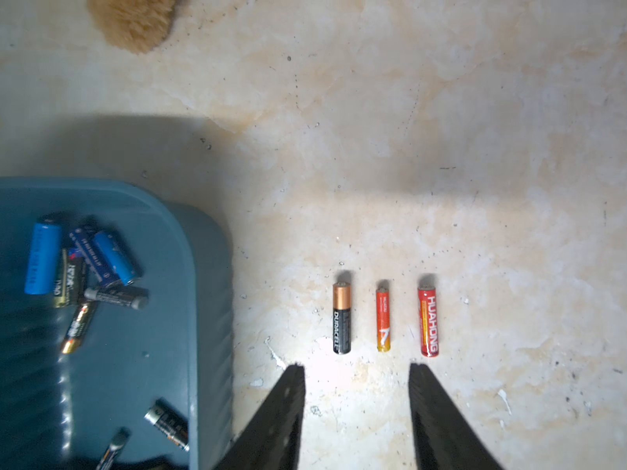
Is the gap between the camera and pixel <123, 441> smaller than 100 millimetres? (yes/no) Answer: no
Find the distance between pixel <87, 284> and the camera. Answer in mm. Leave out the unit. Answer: 231
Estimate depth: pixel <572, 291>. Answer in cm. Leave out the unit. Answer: 18.0
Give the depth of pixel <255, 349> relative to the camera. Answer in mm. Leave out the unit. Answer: 218
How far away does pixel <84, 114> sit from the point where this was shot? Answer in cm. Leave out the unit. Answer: 22.9
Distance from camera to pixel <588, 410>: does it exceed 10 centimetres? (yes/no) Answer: yes
